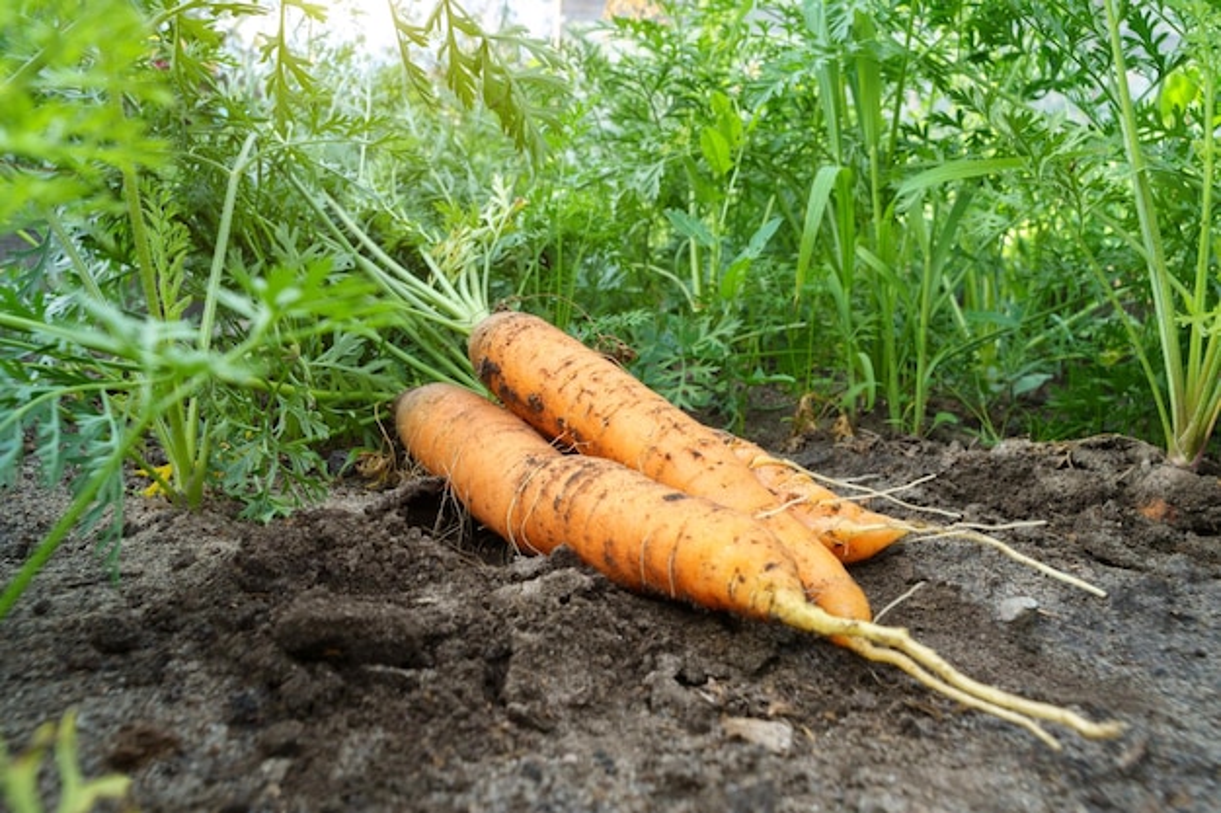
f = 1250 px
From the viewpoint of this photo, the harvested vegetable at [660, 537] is 0.38 meters away.
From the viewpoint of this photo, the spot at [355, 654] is 0.32 meters away.
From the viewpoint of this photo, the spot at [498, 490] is 0.44 meters away.
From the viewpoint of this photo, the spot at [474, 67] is 0.46 meters away.
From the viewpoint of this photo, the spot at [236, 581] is 0.36 meters away.
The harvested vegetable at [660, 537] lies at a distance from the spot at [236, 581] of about 0.13 meters.
